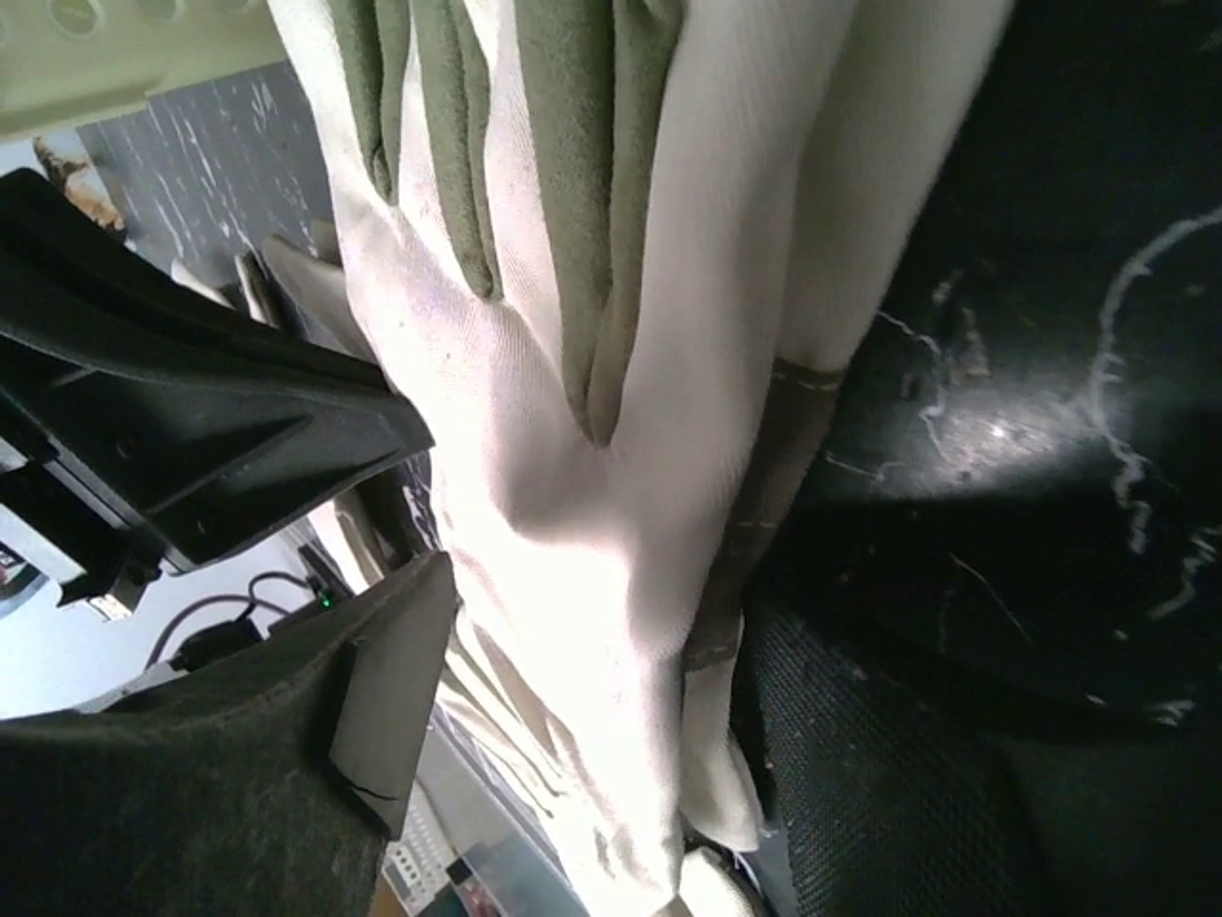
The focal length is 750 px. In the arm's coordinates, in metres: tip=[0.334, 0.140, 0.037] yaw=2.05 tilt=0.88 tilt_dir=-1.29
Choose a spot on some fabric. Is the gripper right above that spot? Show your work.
Fabric: pixel (583, 516)
Spot straight below the gripper: (599, 565)
Offset right in the image ≈ 0.003 m
Offset up in the image ≈ 0.020 m
Image right, in the arm's axes = (cos(yaw), sin(yaw)) = (cos(2.05), sin(2.05)) = (-0.461, 0.887)
Image up, in the arm's axes = (-sin(yaw), cos(yaw)) = (-0.887, -0.461)
Move = offset right * image right + offset up * image up = 0.003 * (-0.461, 0.887) + 0.020 * (-0.887, -0.461) = (-0.019, -0.007) m
Target = tip + move = (0.334, 0.140) + (-0.019, -0.007) = (0.315, 0.133) m
Distance to move = sqrt((-0.019)^2 + (-0.007)^2) = 0.02025 m
Lined up (within 0.02 m)? 0.02025 >= 0.02, so no
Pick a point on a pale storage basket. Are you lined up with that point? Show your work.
Pale storage basket: pixel (83, 62)
Spot straight below the gripper: (599, 565)
Offset right in the image ≈ -0.115 m
Offset up in the image ≈ 0.076 m
Image right, in the arm's axes = (cos(yaw), sin(yaw)) = (cos(2.05), sin(2.05)) = (-0.461, 0.887)
Image up, in the arm's axes = (-sin(yaw), cos(yaw)) = (-0.887, -0.461)
Move = offset right * image right + offset up * image up = -0.115 * (-0.461, 0.887) + 0.076 * (-0.887, -0.461) = (-0.014, -0.137) m
Target = tip + move = (0.334, 0.140) + (-0.014, -0.137) = (0.320, 0.003) m
Distance to move = sqrt((-0.014)^2 + (-0.137)^2) = 0.138 m
Lined up (within 0.02 m)? 0.138 >= 0.02, so no
